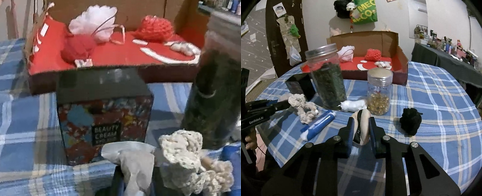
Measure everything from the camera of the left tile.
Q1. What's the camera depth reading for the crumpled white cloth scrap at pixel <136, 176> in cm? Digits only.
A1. 10

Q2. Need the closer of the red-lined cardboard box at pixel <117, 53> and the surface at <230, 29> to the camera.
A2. surface at <230, 29>

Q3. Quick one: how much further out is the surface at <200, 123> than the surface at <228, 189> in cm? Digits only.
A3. 4

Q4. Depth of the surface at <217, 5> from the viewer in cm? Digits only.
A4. 117

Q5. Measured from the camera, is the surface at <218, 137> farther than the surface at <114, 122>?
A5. Yes.

